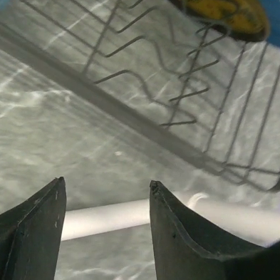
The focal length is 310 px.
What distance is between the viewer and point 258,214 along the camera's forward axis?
0.26 m

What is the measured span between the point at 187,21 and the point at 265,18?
0.463 ft

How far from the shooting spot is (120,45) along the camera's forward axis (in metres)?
0.34

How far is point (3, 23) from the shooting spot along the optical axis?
0.28 m

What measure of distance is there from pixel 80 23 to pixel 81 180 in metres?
0.16

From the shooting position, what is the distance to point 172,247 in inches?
3.30

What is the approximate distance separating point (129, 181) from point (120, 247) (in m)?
0.07

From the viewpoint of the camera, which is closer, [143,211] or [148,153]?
[143,211]

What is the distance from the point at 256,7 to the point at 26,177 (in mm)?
244

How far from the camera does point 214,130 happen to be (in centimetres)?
40.1

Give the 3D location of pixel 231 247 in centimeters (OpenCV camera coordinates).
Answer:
(2.1, 2.5, 7.2)

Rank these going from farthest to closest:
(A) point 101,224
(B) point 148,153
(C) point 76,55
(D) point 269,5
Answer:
1. (B) point 148,153
2. (C) point 76,55
3. (A) point 101,224
4. (D) point 269,5

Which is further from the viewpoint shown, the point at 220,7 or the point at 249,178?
the point at 249,178

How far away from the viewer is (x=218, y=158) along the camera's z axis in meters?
0.41

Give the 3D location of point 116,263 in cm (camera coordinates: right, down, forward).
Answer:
(-2.5, 13.1, 32.3)

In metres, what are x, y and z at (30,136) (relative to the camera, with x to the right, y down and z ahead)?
(-0.102, -0.003, 0.283)

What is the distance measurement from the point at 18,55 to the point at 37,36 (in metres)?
0.03

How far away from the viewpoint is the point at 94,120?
12.49 inches

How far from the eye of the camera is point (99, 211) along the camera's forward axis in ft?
0.96

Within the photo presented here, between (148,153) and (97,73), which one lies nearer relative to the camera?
(97,73)

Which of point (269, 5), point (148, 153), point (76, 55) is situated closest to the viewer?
point (269, 5)

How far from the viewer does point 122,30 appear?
0.34m

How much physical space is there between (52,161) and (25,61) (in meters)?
0.10
